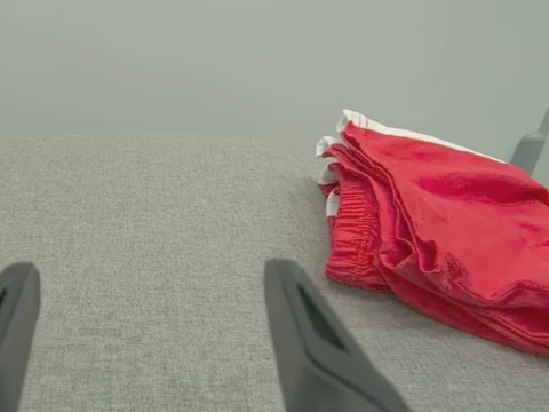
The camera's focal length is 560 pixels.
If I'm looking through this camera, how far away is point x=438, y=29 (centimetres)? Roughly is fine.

Approx. 88 centimetres

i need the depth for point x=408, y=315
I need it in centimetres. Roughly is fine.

Approx. 31 centimetres

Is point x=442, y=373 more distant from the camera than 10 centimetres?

Yes

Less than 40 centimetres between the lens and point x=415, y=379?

Yes

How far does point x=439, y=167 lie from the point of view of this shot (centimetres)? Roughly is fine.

Approx. 39 centimetres

